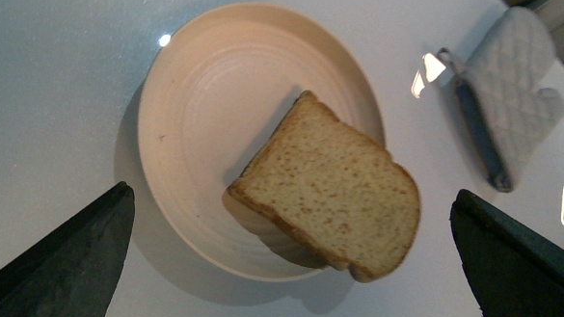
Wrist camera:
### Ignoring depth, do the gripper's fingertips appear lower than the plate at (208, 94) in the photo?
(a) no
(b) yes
(b)

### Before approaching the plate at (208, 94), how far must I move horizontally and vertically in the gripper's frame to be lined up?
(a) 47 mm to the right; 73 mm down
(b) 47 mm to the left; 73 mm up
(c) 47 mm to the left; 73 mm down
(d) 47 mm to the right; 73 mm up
(c)

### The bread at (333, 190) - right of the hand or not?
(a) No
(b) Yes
(b)

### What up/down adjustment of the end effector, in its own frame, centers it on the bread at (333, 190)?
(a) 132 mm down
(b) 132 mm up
(a)

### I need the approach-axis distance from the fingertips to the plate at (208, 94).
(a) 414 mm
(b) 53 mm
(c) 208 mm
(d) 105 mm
(c)

